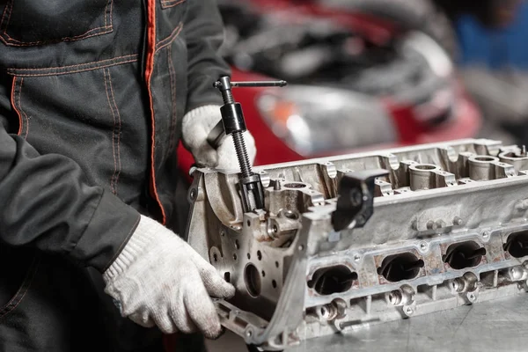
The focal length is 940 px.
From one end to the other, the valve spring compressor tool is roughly 0.22 meters.
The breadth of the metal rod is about 0.01 meters.
